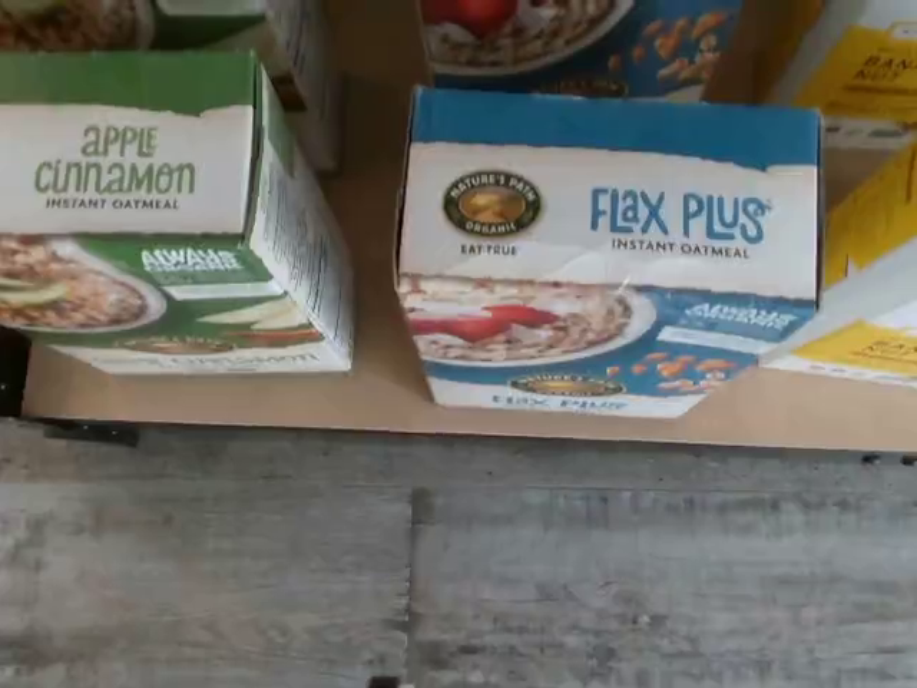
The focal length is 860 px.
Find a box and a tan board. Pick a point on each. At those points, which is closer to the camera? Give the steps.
Box: at (596, 247), depth ~ 25.1 cm
Tan board: at (768, 409), depth ~ 45.0 cm
Depths: 25.1 < 45.0
Answer: box
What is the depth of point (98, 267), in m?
0.270
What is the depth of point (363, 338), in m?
0.460
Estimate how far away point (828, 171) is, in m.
0.470
